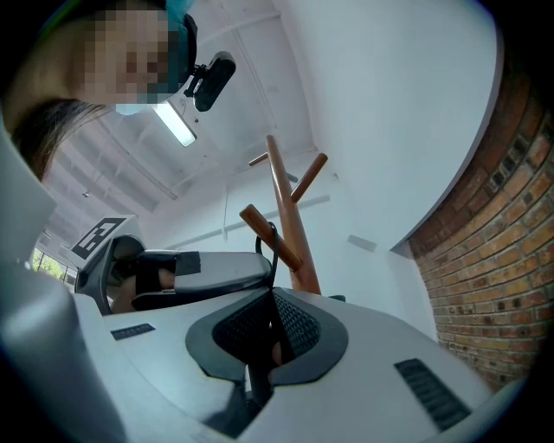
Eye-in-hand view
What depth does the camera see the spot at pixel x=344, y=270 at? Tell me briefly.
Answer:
Approximately 34.0 in.
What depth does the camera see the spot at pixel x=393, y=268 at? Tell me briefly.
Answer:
Approximately 25.0 in.
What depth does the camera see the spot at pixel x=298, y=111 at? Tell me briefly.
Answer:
Approximately 52.5 in.
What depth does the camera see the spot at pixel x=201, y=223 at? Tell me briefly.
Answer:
Approximately 65.0 in.
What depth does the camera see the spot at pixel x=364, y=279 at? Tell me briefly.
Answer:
Approximately 30.4 in.
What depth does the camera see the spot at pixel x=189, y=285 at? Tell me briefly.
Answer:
Approximately 2.8 in.
